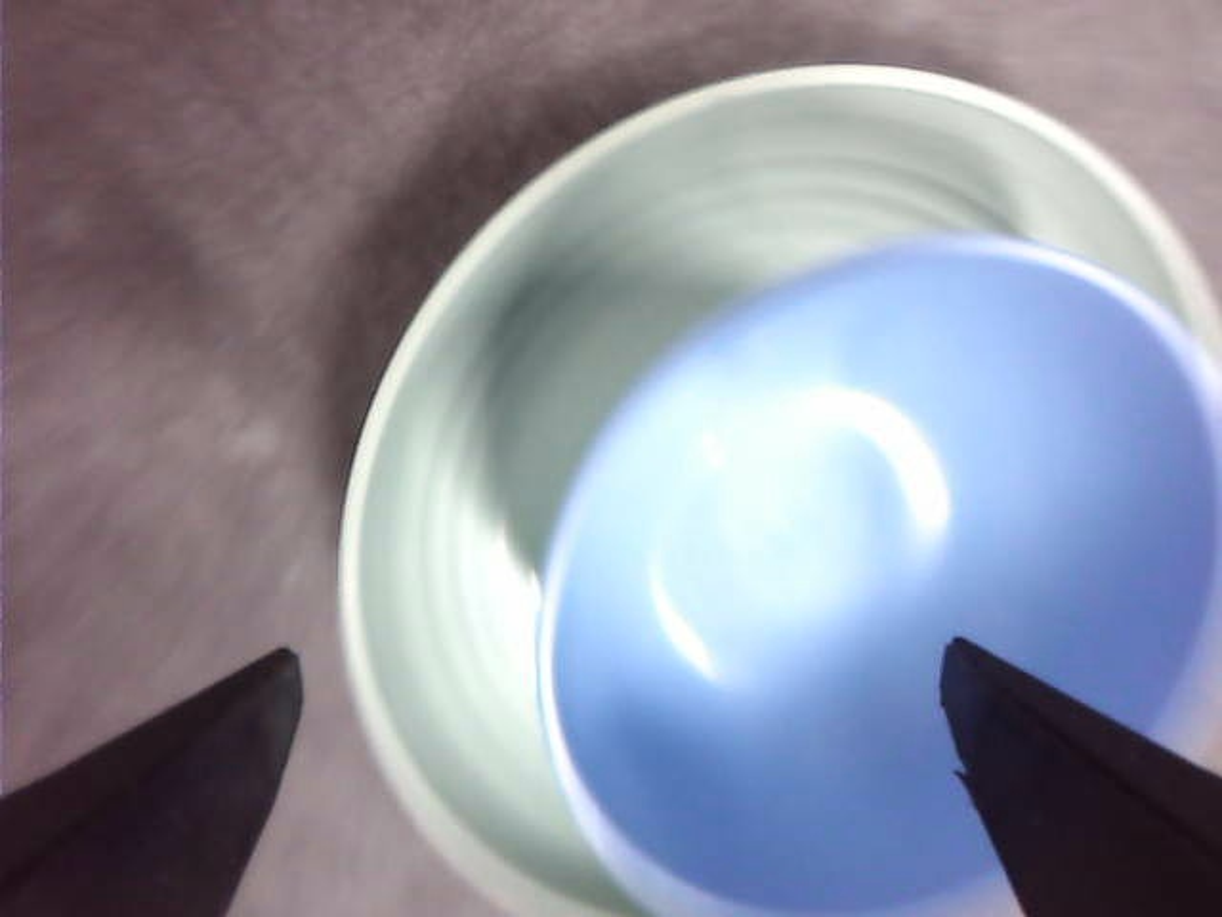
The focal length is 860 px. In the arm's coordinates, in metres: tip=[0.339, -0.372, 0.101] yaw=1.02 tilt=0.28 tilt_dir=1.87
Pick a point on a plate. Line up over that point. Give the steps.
Plate: pixel (478, 497)
Spot straight below the gripper: (588, 580)
Offset right in the image ≈ -0.020 m
Offset up in the image ≈ 0.014 m
Image right, in the arm's axes = (cos(yaw), sin(yaw)) = (cos(1.02), sin(1.02)) = (0.523, 0.852)
Image up, in the arm's axes = (-sin(yaw), cos(yaw)) = (-0.852, 0.523)
Move = offset right × image right + offset up × image up = -0.020 × (0.523, 0.852) + 0.014 × (-0.852, 0.523) = (-0.022, -0.010) m
Target = tip + move = (0.339, -0.372) + (-0.022, -0.010) = (0.317, -0.382) m
Distance to move = √((-0.022)² + (-0.010)²) = 0.024 m
Lined up already (within 0.02 m)? 0.024 ≥ 0.02, so no
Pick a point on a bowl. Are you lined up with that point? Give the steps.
Bowl: pixel (860, 612)
Spot straight below the gripper: (588, 580)
Offset right in the image ≈ 0.070 m
Offset up in the image ≈ -0.020 m
Image right, in the arm's axes = (cos(yaw), sin(yaw)) = (cos(1.02), sin(1.02)) = (0.523, 0.852)
Image up, in the arm's axes = (-sin(yaw), cos(yaw)) = (-0.852, 0.523)
Move = offset right × image right + offset up × image up = 0.070 × (0.523, 0.852) + (-0.020) × (-0.852, 0.523) = (0.054, 0.049) m
Target = tip + move = (0.339, -0.372) + (0.054, 0.049) = (0.393, -0.323) m
Distance to move = √(0.054² + 0.049²) = 0.073 m
Lined up (within 0.02 m)? 0.073 ≥ 0.02, so no
